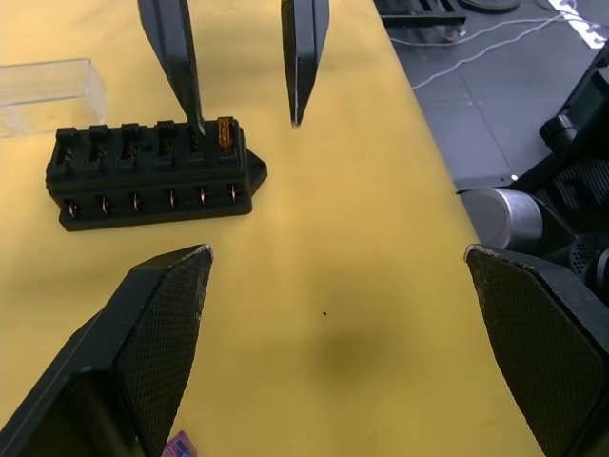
1. the spot at column 77, row 141 vs the spot at column 550, row 188, which is further away
spot at column 550, row 188
2. depth from camera for the spot at column 546, row 228
[inches]
13.8
3. Tell me the distance from the viewpoint to the spot at column 325, row 263. [inches]
7.0
4. Is the separation between the spot at column 254, row 259 and the camera under 3 in? True or false?
False
5. The spot at column 547, row 340 is how far from the camera (inches)?
2.7
6. Please tell me the depth of the spot at column 574, row 436 as seen from the camera. [inches]
2.4
